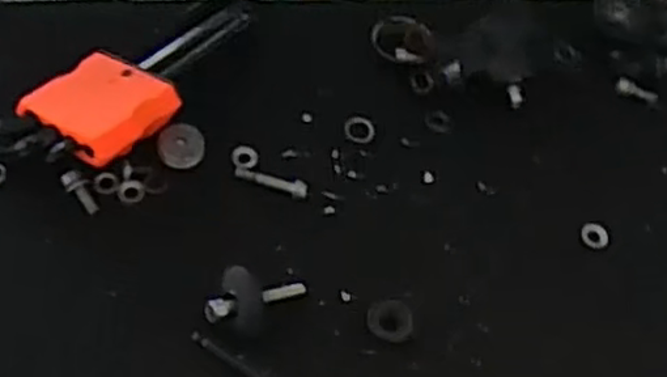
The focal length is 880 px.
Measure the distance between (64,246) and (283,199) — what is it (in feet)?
0.32

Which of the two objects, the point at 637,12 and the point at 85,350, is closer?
the point at 85,350

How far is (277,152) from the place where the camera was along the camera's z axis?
0.41 m

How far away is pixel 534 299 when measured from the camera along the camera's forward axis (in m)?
0.39

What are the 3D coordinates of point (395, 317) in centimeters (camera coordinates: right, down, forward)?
(2.6, 5.4, 36.9)

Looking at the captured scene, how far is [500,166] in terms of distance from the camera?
16.64 inches

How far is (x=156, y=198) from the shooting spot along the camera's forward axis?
0.39 m

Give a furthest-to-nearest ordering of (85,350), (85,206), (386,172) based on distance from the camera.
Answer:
(386,172), (85,206), (85,350)

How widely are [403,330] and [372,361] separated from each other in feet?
0.06

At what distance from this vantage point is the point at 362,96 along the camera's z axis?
435 mm

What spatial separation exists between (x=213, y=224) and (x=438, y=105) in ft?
0.42

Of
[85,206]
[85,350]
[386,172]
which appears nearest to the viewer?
[85,350]

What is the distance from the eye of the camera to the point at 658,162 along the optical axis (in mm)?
431

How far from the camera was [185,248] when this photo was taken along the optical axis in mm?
376

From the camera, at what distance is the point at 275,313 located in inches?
14.43

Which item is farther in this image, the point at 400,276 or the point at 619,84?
the point at 619,84

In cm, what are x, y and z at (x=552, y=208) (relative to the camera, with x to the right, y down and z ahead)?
(10.0, 0.9, 41.2)

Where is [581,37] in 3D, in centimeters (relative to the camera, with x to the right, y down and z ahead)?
(12.5, -7.6, 45.8)

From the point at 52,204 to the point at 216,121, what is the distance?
0.09 metres

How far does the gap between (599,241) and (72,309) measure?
232 millimetres

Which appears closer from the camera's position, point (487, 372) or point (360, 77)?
point (487, 372)

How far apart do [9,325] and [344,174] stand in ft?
0.53

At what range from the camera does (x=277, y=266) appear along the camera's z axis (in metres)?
0.38
